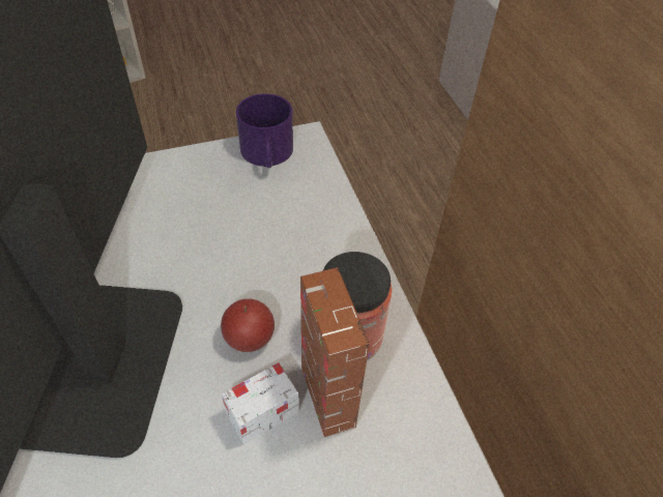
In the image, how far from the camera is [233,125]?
2456 mm

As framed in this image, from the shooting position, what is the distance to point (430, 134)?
8.080 ft

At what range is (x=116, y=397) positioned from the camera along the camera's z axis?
67.5 cm

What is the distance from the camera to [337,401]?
0.60m

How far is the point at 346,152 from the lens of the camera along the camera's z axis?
93.35 inches

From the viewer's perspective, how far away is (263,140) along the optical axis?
0.90 meters

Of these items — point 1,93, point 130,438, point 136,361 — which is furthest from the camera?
point 136,361

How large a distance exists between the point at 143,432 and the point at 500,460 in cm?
97.9

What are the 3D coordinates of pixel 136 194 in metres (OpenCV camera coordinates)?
(-0.299, -0.083, 0.895)

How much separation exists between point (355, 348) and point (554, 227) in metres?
0.57

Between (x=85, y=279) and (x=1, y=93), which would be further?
(x=85, y=279)

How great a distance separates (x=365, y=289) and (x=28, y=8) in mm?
413

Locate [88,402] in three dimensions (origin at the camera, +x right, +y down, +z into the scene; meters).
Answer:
(-0.278, 0.176, 0.670)

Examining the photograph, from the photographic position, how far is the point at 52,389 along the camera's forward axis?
67.8 centimetres

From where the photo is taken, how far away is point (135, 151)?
769 mm

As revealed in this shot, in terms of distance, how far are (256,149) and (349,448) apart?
0.48 meters

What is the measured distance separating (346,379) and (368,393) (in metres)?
0.14

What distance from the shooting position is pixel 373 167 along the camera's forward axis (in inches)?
91.40

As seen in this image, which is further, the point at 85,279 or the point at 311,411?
the point at 311,411

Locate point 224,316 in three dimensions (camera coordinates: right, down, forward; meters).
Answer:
(-0.129, 0.082, 0.703)

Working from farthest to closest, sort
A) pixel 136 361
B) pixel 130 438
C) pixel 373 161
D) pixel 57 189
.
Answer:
pixel 373 161
pixel 136 361
pixel 130 438
pixel 57 189

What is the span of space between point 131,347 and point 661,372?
0.70 meters

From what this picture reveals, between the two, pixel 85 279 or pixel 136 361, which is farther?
pixel 136 361
